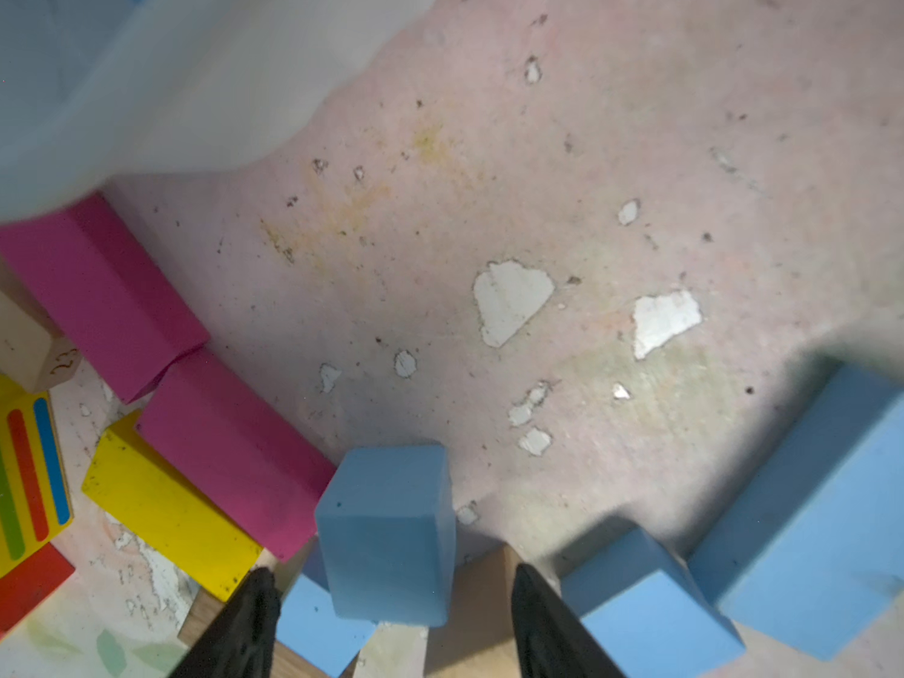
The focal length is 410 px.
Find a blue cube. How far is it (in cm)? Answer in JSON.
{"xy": [387, 528], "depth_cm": 9.5}
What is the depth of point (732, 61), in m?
0.076
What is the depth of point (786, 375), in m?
0.090
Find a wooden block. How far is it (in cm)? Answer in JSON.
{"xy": [75, 255], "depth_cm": 10.7}
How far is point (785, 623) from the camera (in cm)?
9.4
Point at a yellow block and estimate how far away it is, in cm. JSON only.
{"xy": [132, 485], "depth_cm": 12.6}
